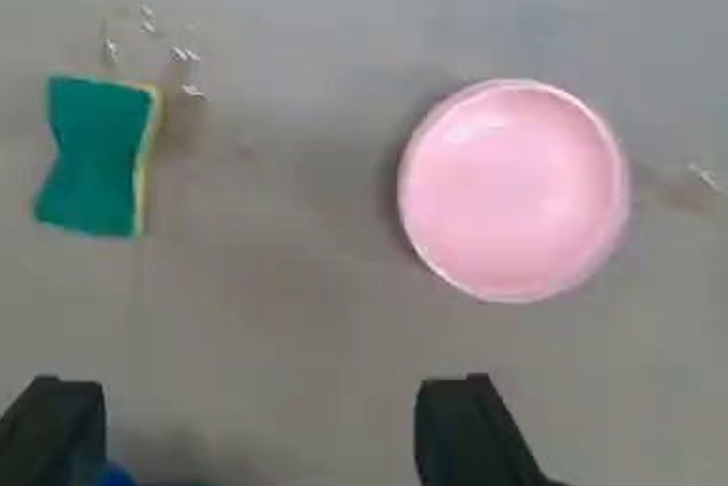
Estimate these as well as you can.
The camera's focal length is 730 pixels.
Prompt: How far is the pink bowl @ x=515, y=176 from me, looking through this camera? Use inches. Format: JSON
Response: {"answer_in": 19.2}

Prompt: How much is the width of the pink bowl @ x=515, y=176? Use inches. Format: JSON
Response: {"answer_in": 5.5}

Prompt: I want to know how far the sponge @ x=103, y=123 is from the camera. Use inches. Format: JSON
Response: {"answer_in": 18.4}

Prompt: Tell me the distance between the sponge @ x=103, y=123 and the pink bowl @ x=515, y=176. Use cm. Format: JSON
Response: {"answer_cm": 27.1}

